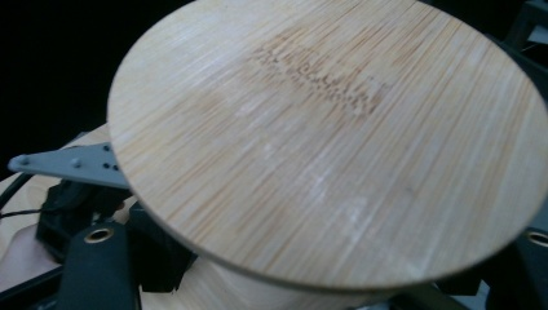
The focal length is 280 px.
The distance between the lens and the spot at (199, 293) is 26.2 cm.
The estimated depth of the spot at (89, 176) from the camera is 19.2 cm.
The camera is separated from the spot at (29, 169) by 17.2 cm.
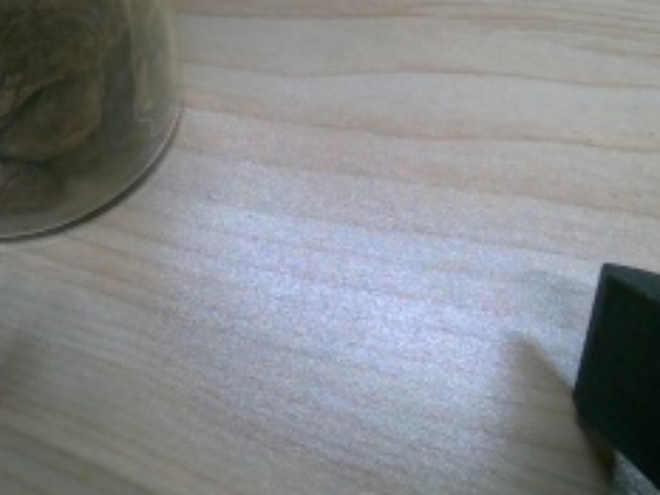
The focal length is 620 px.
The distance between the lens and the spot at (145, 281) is 10.1 cm.
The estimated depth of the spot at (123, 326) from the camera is 9.7 cm.
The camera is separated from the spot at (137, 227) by 10.5 cm.
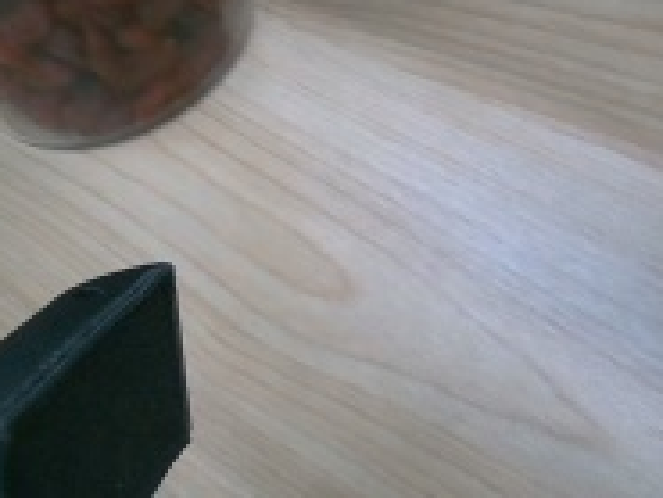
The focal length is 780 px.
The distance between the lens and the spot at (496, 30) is 16.0 cm.
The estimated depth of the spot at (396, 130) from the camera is 15.3 cm.
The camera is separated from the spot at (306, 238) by 14.5 cm.
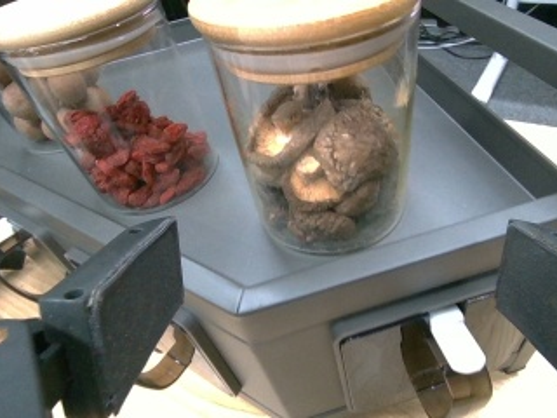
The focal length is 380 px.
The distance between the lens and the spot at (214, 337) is 15.3 cm.
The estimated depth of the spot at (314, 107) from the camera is 10.4 cm.
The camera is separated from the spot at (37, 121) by 23.8 cm.
